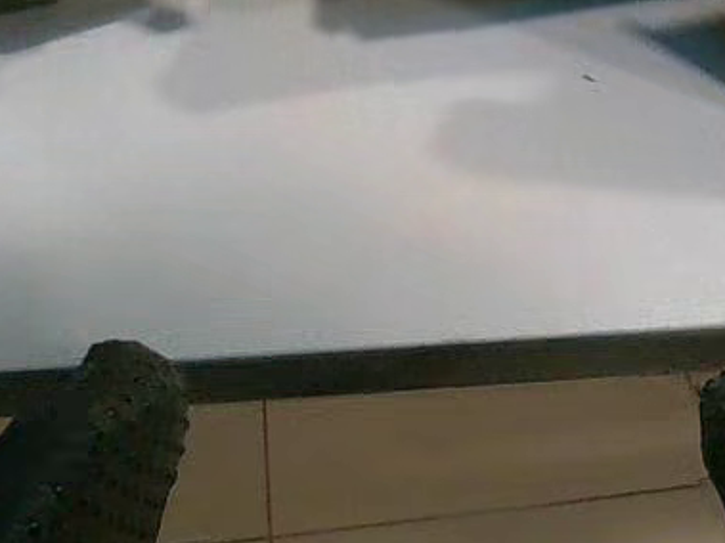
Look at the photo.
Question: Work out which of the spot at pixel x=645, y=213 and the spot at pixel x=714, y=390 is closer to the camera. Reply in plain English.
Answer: I'd say the spot at pixel x=714, y=390.

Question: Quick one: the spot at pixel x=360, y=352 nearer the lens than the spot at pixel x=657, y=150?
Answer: yes

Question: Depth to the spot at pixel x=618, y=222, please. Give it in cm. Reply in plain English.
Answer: Maybe 15.6 centimetres.

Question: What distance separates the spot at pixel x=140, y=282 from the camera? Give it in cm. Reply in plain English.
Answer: Somewhere near 14.8 centimetres.

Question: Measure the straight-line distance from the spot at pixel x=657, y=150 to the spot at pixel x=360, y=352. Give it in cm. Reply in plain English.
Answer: Looks like 8.5 centimetres.

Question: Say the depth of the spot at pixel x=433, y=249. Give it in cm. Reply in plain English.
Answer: I'd say 15.3 centimetres.

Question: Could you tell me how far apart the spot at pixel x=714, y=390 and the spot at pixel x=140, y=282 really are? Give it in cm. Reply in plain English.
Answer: They're about 10.3 centimetres apart.

